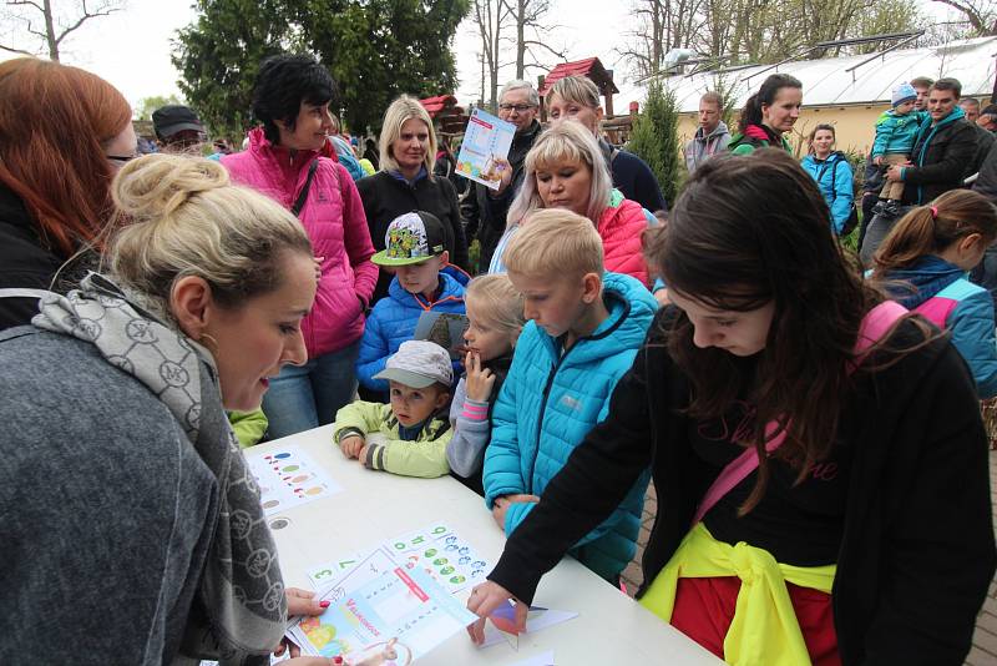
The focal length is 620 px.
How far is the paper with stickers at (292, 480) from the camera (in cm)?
193.0
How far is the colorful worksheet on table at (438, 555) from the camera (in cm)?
152.7
